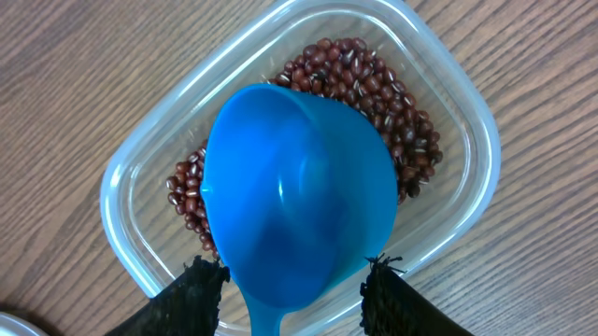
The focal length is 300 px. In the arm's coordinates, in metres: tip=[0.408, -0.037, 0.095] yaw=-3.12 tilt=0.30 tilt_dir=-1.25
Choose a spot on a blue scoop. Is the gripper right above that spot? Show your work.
Blue scoop: at (300, 182)
Going straight down, the gripper lands at: (306, 224)
Offset right in the image ≈ -0.004 m
Offset up in the image ≈ 0.019 m
Image right, in the arm's axes = (cos(yaw), sin(yaw)) = (cos(-3.12), sin(-3.12)) = (-1.000, -0.022)
Image up, in the arm's axes = (-sin(yaw), cos(yaw)) = (0.022, -1.000)
Move = offset right × image right + offset up × image up = -0.004 × (-1.000, -0.022) + 0.019 × (0.022, -1.000) = (0.004, -0.019) m
New position = tip + move = (0.408, -0.037) + (0.004, -0.019) = (0.412, -0.056) m
Length of the move = √(0.004² + (-0.019)²) = 0.019 m
Lined up (within 0.02 m)? 0.019 < 0.02, so yes
